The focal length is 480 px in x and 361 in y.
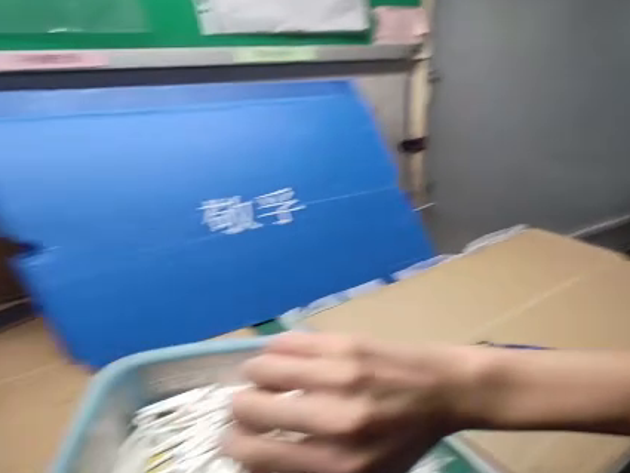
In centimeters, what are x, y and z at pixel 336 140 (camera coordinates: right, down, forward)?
(3.7, -18.3, 70.7)

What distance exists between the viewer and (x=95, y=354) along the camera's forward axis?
22.25 inches

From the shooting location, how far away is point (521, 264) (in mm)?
673

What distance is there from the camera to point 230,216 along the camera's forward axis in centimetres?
62.5

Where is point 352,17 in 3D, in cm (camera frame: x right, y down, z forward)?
(5.8, -40.0, 68.3)

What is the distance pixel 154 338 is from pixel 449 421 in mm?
435

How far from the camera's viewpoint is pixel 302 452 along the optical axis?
19.9 cm

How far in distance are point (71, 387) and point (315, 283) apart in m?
0.31

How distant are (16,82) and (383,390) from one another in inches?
23.00

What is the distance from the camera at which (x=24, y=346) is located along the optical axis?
1.939 feet

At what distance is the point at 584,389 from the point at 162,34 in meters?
0.65

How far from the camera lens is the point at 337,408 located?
0.671 feet

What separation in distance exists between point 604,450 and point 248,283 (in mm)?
447

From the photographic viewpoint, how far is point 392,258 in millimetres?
692

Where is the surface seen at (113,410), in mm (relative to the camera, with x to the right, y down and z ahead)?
(-166, 196, 422)

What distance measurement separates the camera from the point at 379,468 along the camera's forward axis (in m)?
0.21

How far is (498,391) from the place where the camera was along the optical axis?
22.4 cm
